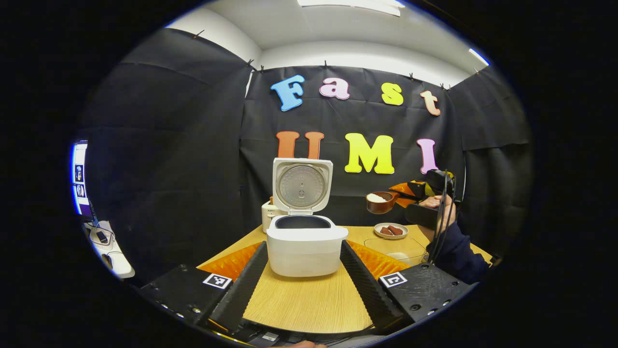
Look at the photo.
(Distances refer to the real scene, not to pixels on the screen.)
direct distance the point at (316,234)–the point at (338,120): 86.2 cm
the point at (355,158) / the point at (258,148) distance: 64.9 cm
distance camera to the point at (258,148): 98.4 cm
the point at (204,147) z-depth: 71.4 cm
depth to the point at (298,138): 99.9 cm
